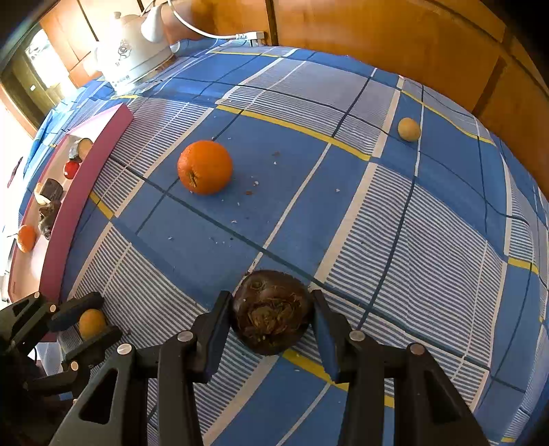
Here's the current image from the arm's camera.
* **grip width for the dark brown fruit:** 4 centimetres
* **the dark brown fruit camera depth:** 10 centimetres
